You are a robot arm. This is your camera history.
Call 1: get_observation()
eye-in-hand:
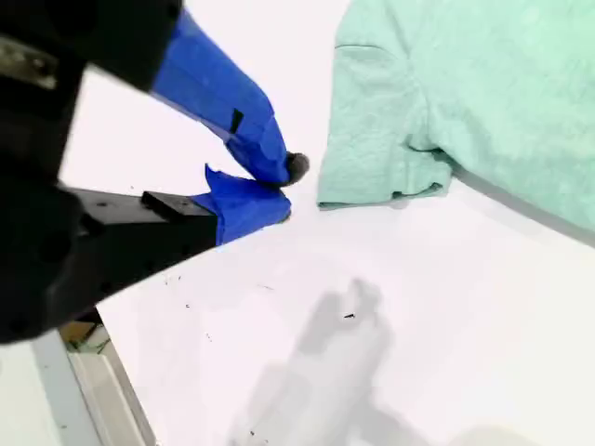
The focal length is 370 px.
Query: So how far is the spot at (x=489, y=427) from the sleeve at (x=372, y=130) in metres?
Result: 0.136 m
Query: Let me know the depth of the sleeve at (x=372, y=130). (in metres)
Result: 0.180 m
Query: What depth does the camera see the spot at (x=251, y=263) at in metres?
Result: 0.209 m
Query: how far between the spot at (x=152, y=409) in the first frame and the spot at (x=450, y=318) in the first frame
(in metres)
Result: 0.186 m
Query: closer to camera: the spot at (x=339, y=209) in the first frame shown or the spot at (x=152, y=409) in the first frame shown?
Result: The spot at (x=339, y=209) in the first frame shown
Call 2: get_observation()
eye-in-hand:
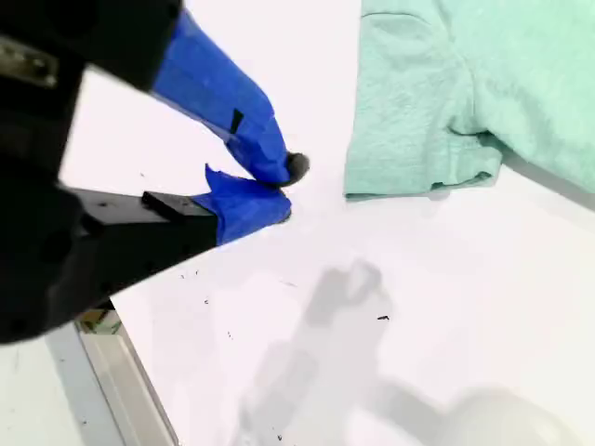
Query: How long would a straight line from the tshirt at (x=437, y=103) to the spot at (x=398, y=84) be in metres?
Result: 0.021 m
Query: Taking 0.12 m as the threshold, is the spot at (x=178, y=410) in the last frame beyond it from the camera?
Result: Yes
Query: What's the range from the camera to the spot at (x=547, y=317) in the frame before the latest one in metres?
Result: 0.134 m
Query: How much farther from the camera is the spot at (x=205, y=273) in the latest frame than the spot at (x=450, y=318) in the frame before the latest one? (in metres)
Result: 0.068 m
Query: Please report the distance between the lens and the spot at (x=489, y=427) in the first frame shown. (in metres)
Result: 0.137 m
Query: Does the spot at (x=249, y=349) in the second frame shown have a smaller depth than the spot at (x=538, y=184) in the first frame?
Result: No
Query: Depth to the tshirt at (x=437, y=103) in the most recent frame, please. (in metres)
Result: 0.152 m
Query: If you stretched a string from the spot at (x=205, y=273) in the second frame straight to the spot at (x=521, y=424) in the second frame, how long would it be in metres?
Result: 0.167 m
